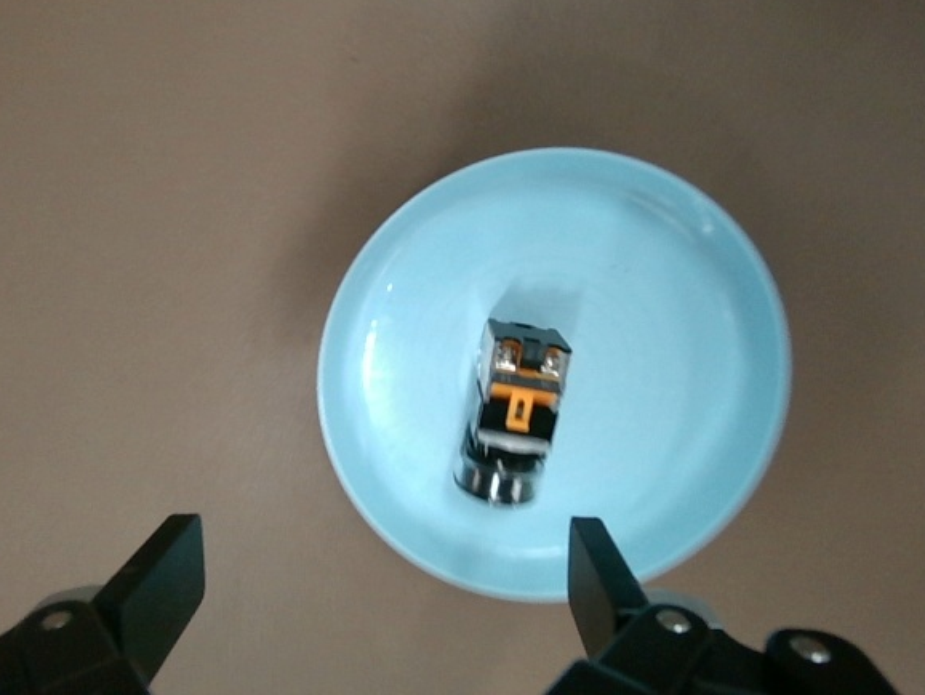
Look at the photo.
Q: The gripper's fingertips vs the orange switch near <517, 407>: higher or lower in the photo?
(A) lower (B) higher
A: A
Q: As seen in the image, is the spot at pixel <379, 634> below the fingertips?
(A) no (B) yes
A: B
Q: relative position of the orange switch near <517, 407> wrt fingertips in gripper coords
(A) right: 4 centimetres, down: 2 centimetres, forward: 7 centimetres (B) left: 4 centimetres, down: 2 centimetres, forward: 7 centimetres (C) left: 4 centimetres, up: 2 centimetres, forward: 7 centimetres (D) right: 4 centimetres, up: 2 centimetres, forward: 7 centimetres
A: D
